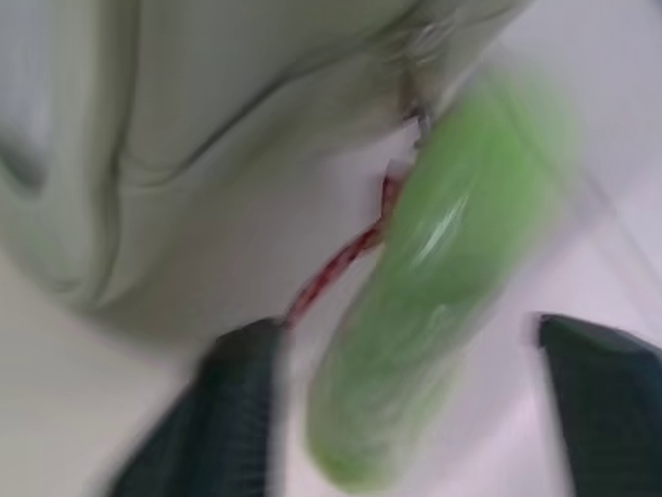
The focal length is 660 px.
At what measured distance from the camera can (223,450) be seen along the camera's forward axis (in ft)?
0.226

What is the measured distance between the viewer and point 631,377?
7.4 centimetres

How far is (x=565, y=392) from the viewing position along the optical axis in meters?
0.091

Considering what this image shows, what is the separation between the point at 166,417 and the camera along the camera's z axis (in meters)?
0.074

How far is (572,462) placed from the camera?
8.8cm

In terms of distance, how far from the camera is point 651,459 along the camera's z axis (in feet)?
0.221

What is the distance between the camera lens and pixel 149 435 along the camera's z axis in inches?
2.81

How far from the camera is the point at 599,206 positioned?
20.4cm
